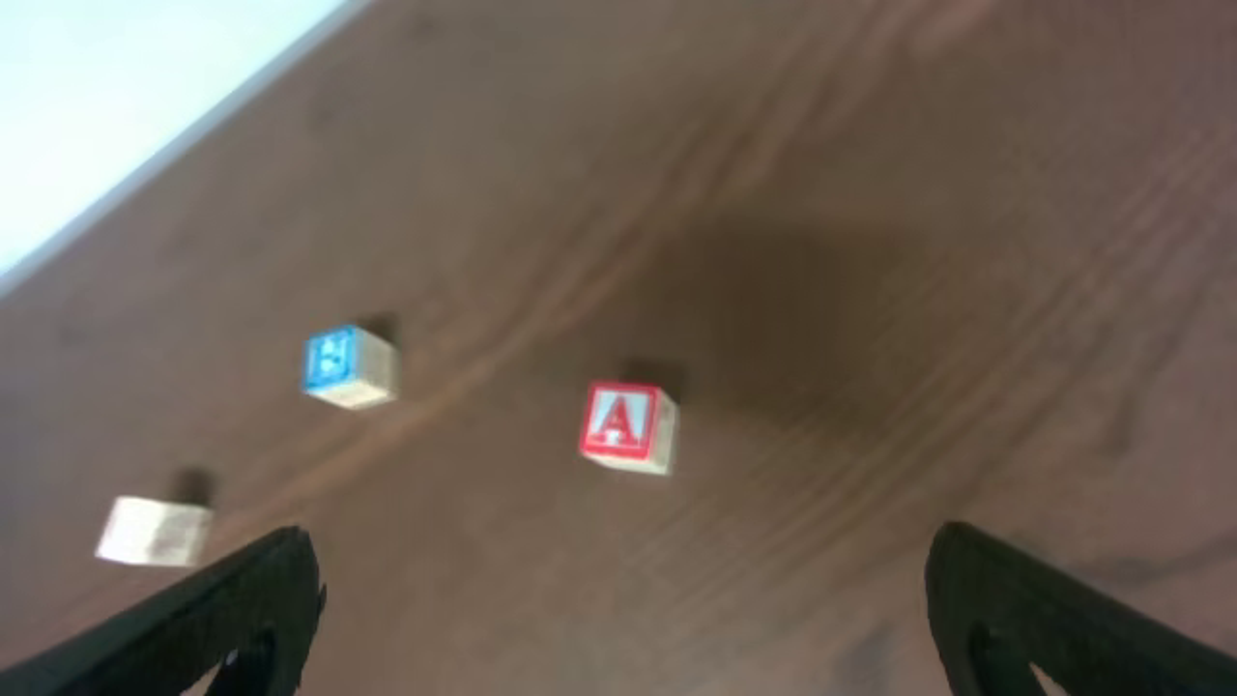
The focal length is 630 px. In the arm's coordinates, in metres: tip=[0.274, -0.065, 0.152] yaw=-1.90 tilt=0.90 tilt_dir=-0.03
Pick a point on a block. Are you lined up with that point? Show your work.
Block: pixel (632, 412)
Going straight down, the gripper lands at: (763, 604)
Offset right in the picture: about -0.040 m
Offset up in the picture: about 0.070 m
Picture right, in the arm's axes = (cos(yaw), sin(yaw)) = (cos(-1.90), sin(-1.90)) = (-0.323, -0.946)
Picture up, in the arm's axes = (-sin(yaw), cos(yaw)) = (0.946, -0.323)
Move = offset right * picture right + offset up * picture up = -0.040 * (-0.323, -0.946) + 0.070 * (0.946, -0.323) = (0.079, 0.015) m
Goal = tip + move = (0.274, -0.065) + (0.079, 0.015) = (0.353, -0.050) m
Length of the move = sqrt(0.079^2 + 0.015^2) = 0.080 m
Lined up (within 0.02 m)? 0.080 >= 0.02, so no
